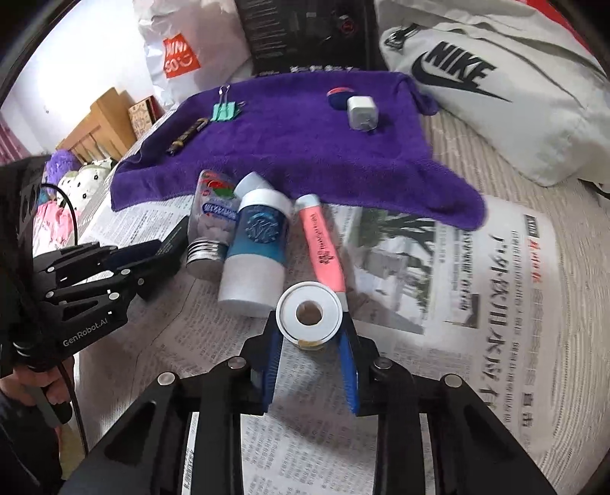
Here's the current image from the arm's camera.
Would a camera move just long enough to touch the white tape roll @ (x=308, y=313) be too short to touch the white charger?
[A] no
[B] yes
-> [B]
If two balls were rolled at equal speed straight from the camera, one to the white charger and one to the white tape roll, which object would be hit later, the white tape roll or the white charger?
[A] the white charger
[B] the white tape roll
-> [A]
